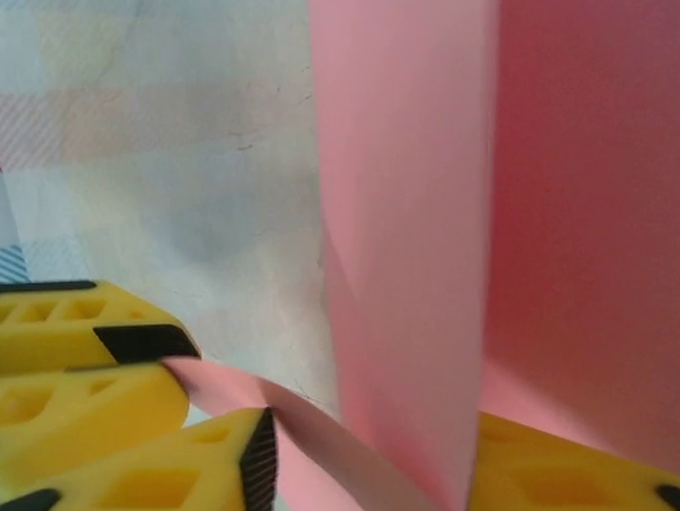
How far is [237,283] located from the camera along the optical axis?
0.603 ft

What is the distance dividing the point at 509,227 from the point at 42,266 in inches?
20.23

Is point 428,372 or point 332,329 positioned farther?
point 332,329

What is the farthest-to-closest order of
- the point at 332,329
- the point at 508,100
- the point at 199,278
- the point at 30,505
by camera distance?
the point at 199,278 → the point at 332,329 → the point at 508,100 → the point at 30,505

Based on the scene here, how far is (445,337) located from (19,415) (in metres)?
0.090

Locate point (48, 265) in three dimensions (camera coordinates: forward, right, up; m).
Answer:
(0.476, -0.269, -0.009)

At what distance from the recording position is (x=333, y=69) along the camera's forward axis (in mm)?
113

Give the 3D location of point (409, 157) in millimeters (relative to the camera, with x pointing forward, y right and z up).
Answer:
(100, 14, 19)

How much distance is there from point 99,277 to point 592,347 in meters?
0.319

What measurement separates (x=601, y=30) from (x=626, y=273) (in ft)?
0.119

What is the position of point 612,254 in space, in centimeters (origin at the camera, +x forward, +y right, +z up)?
(8.0, 4.3, 0.0)

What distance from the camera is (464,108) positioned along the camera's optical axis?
0.089m

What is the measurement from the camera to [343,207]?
0.121 meters

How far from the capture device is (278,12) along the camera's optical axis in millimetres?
127

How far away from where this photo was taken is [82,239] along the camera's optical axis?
0.345 metres

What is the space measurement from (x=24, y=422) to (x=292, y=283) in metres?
0.075

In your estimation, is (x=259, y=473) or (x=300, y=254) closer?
(x=259, y=473)

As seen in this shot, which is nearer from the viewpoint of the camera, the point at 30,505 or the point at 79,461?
the point at 30,505

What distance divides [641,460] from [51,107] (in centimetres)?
35.5

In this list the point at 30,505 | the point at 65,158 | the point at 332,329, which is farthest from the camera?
the point at 65,158

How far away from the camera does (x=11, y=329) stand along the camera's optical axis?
132 mm

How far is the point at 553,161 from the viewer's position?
0.083 m

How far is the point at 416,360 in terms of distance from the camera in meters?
0.109
